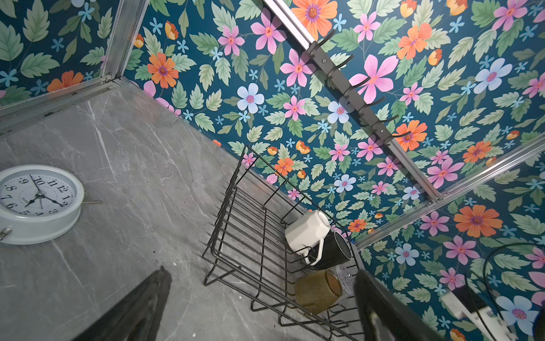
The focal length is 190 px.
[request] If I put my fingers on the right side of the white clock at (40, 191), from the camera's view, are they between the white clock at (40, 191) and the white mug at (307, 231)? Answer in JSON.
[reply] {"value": "yes"}
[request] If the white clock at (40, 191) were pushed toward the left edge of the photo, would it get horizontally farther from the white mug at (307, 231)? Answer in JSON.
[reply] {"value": "yes"}
